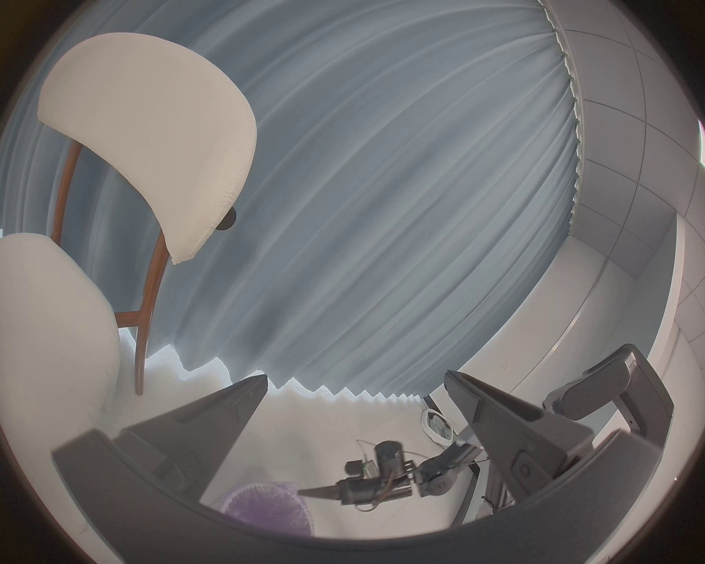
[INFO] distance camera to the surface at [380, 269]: 67.1 cm
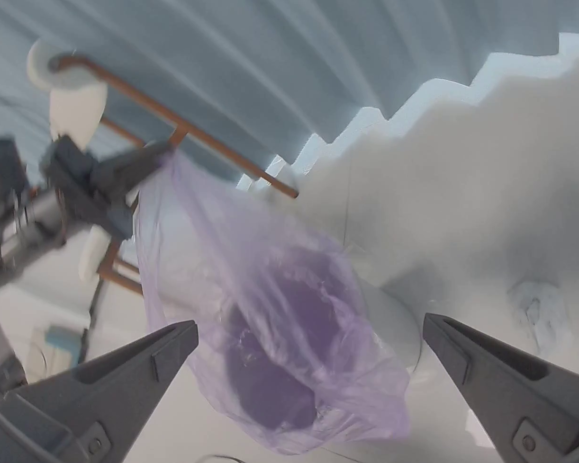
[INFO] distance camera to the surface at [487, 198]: 35.0 cm
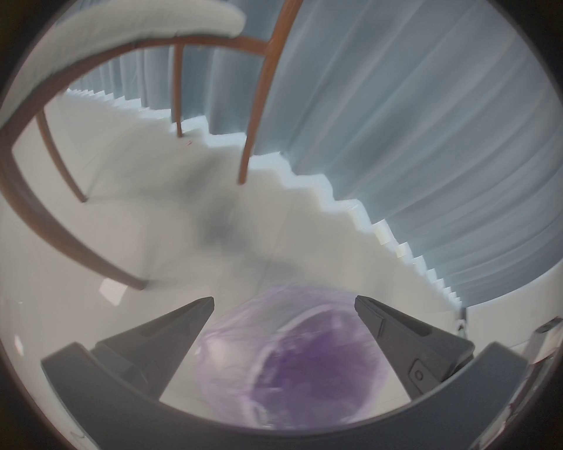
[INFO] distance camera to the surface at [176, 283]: 31.1 cm
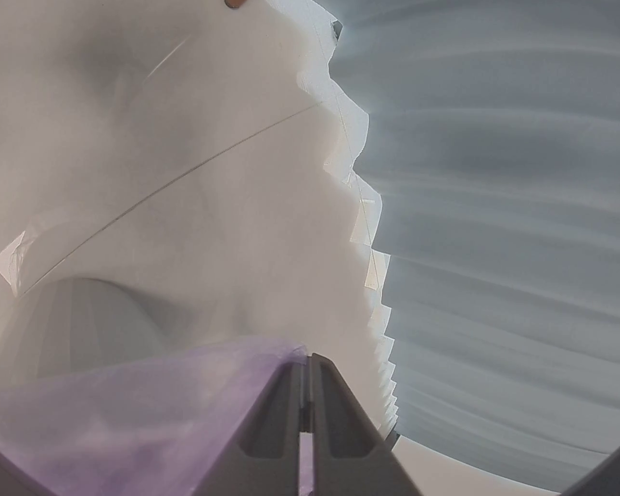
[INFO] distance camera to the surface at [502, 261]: 42.4 cm
